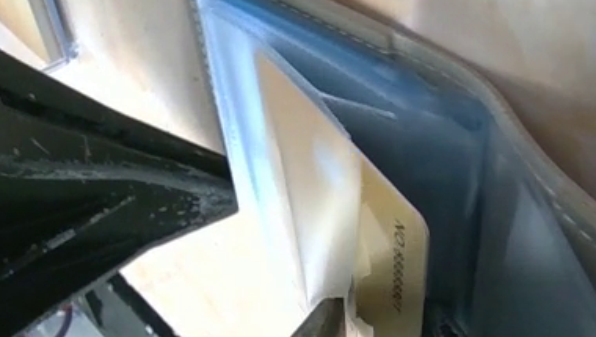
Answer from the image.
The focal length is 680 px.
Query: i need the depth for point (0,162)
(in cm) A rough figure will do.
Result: Maybe 13 cm.
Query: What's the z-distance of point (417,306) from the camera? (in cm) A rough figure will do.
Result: Somewhere near 12 cm.
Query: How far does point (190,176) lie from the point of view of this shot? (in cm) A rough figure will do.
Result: It's 18 cm away.
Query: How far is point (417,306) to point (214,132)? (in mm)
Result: Roughly 97 mm.
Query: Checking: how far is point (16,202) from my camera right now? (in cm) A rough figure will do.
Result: Approximately 16 cm.
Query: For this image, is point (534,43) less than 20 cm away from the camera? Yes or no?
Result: yes
